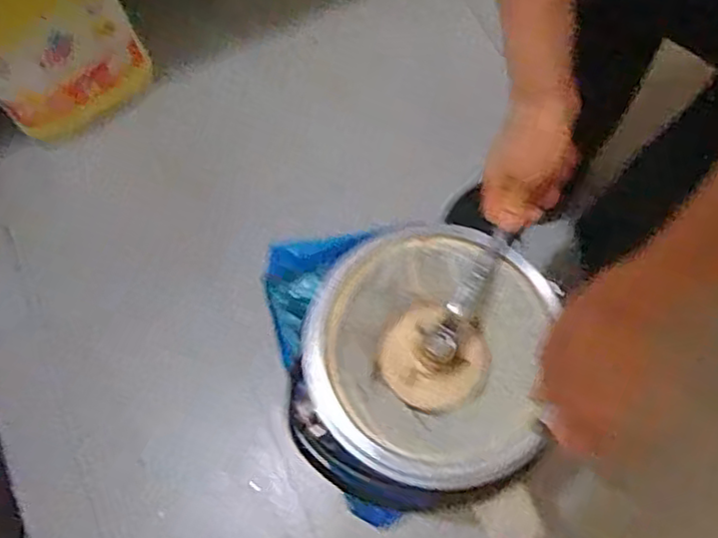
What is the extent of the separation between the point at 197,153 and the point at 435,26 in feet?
1.581

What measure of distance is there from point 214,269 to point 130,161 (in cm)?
22.3

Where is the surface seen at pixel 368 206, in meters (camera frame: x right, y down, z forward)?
(0.018, -0.116, 1.205)

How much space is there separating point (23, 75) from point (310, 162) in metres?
0.472

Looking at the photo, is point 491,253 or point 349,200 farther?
point 349,200

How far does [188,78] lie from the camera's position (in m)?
1.053

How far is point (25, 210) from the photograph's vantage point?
100.7 centimetres

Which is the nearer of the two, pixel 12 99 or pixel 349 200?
pixel 12 99

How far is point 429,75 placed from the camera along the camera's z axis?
1.193 m

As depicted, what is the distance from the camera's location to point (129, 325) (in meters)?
1.042

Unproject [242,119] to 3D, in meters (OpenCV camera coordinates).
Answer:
(-0.200, -0.257, 1.119)

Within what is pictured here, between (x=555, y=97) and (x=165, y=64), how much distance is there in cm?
72.9

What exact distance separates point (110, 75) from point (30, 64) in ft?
0.364

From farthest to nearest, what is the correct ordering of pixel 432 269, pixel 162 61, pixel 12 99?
pixel 162 61, pixel 12 99, pixel 432 269

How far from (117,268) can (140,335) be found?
11.5cm

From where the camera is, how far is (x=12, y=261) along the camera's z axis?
39.08 inches

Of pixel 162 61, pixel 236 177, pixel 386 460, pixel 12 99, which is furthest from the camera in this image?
pixel 236 177

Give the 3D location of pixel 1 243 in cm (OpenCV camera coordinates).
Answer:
(-54.5, -4.0, 99.2)

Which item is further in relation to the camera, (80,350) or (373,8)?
(373,8)

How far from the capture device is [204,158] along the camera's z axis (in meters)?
1.114

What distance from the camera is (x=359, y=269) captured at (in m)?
0.554

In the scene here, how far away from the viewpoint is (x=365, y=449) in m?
0.515

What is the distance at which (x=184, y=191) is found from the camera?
1105 mm
